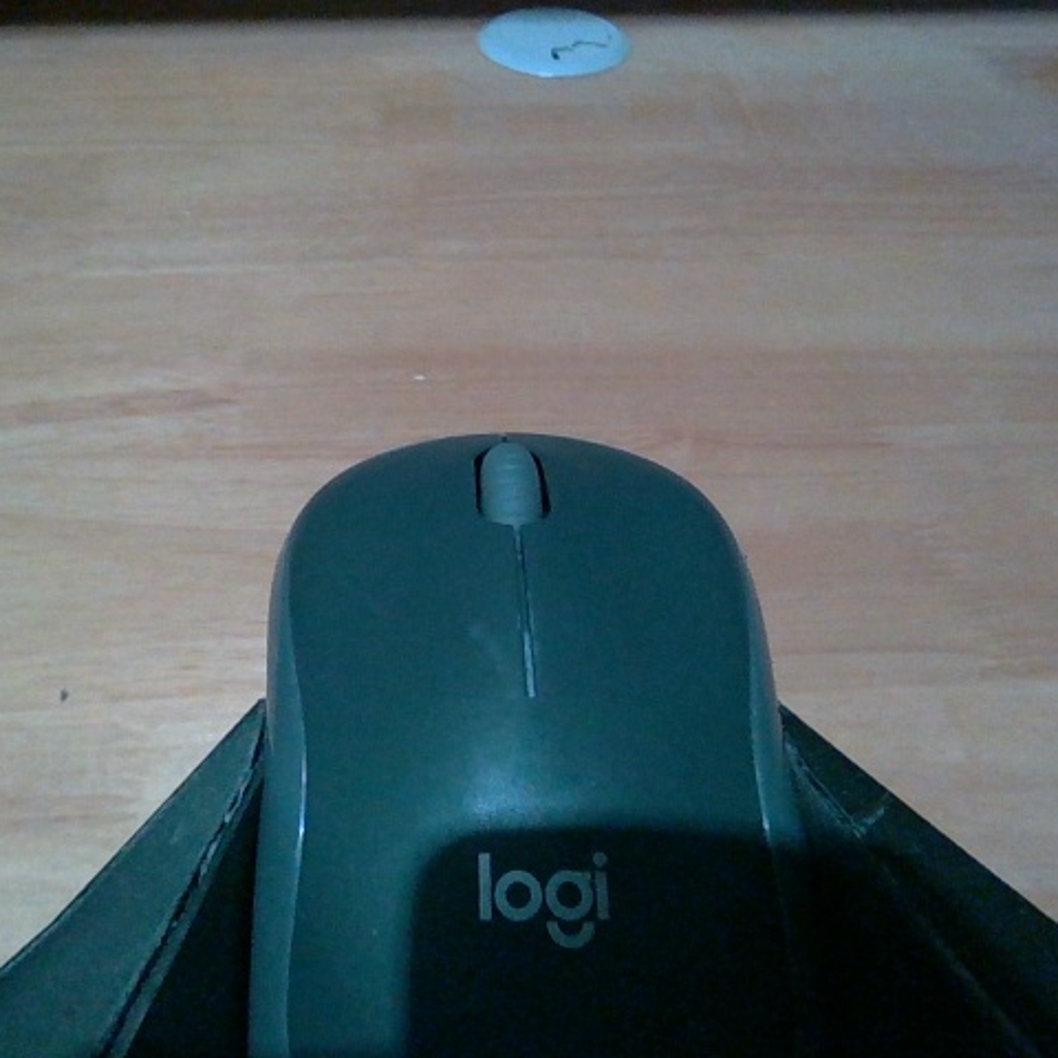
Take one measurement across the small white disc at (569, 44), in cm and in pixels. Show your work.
Physical span ≈ 6.6 cm
Opposite edges: (479, 44), (629, 44)
Span in the image = 629 − 479 = 150 px
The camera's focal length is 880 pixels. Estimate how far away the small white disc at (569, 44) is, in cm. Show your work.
Depth = focal length × physical span ÷ span in the image = 880 × 6.6 ÷ 150 = 38.7 cm
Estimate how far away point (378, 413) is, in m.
0.233
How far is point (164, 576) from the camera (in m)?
0.197
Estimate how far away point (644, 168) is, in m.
0.319
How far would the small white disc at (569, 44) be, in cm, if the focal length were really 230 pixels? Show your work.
Depth = focal length × physical span ÷ span in the image = 230 × 6.6 ÷ 150 = 10.1 cm
